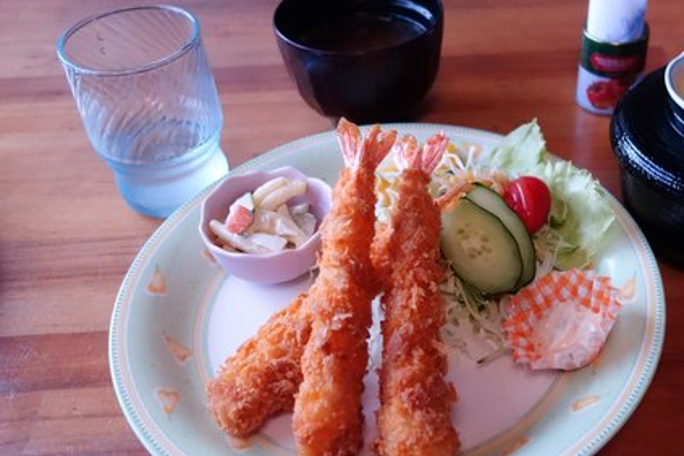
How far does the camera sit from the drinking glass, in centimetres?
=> 57.4
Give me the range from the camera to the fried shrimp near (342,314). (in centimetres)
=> 47.4
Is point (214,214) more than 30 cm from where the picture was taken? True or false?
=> true
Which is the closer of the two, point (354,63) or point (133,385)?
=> point (133,385)
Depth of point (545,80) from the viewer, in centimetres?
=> 68.1
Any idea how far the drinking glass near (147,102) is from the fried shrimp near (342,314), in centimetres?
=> 18.5
